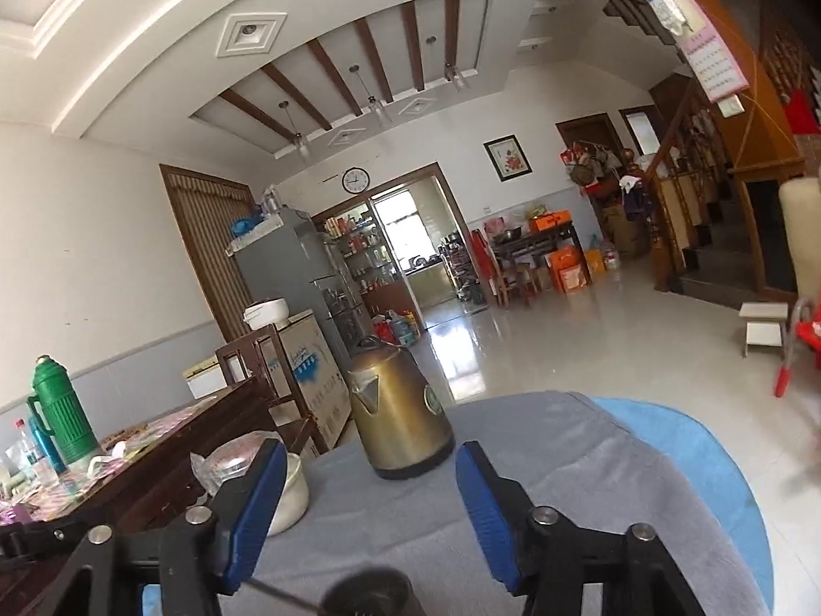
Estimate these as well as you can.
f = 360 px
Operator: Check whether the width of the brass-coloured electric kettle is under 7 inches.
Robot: yes
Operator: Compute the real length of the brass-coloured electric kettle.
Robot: 9.3 inches
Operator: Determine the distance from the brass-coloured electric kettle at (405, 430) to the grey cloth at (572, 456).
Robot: 10.1 inches
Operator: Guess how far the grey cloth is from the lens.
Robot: 16.4 inches
